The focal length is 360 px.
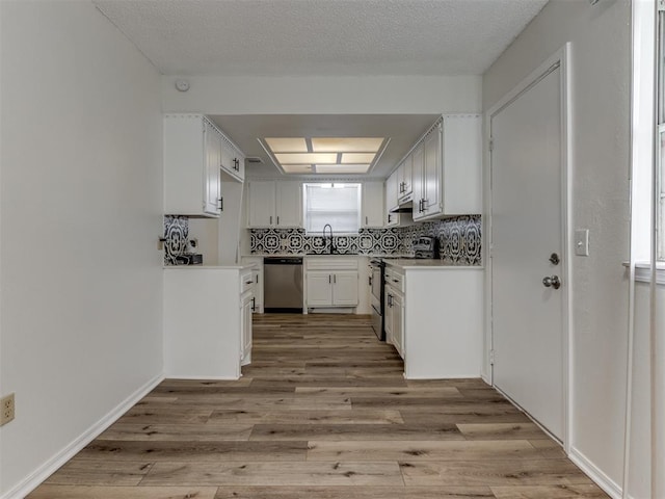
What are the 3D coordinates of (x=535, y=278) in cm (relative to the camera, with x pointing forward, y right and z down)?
(219, 124, 17)

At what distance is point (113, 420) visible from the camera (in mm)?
2221

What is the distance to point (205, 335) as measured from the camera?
117 inches

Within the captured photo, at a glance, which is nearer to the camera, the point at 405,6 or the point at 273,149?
the point at 405,6

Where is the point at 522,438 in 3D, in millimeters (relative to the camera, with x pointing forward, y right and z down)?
(2029, 1071, 1065)

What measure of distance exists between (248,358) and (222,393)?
68 cm

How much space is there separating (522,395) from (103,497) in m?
2.38

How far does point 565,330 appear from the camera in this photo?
189cm

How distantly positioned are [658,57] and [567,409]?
1650 mm

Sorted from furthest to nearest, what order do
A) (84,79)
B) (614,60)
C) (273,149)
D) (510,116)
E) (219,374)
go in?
(273,149) > (219,374) > (510,116) > (84,79) > (614,60)

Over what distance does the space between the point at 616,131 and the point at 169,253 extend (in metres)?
3.10

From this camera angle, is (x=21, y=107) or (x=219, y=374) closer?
(x=21, y=107)

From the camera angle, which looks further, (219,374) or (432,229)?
(432,229)

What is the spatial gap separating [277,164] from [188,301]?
2.48 metres

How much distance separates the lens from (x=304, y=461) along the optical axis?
183 cm

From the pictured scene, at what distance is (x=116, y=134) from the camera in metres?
2.30

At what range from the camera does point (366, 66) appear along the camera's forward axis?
278 centimetres

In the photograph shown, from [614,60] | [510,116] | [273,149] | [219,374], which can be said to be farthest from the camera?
[273,149]

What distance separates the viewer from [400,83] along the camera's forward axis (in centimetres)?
296

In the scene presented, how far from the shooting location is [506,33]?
7.80ft

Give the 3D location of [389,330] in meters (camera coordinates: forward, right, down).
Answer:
(3.87, 0.61, 0.87)

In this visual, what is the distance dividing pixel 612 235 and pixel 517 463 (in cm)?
119

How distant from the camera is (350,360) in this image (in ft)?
11.3
